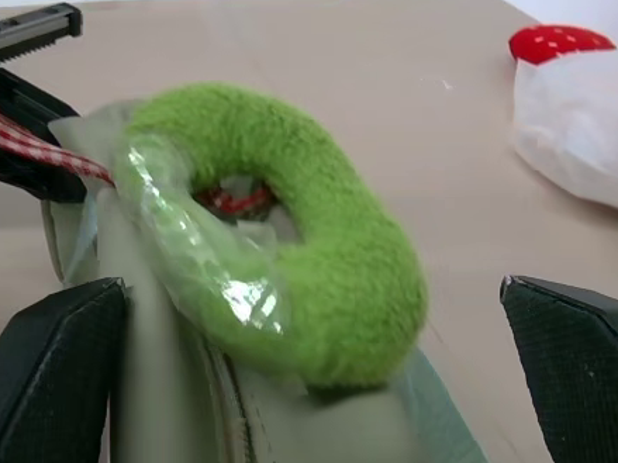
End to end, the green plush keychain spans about seven centimetres.
